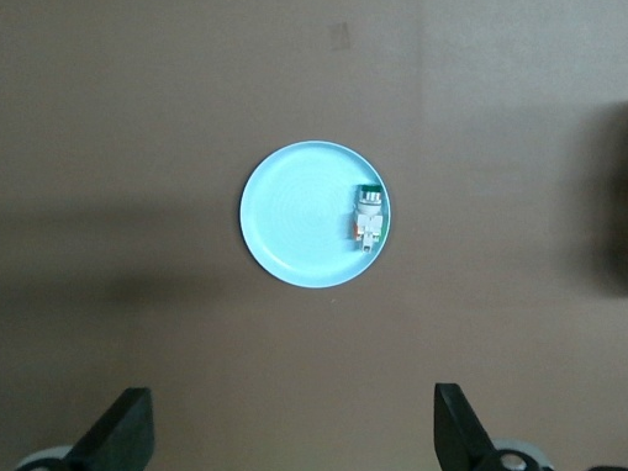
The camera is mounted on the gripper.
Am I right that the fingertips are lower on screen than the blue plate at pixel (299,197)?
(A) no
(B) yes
B
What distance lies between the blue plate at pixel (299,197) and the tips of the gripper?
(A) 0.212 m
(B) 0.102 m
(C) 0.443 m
C
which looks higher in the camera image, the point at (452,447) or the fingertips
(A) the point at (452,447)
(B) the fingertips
B
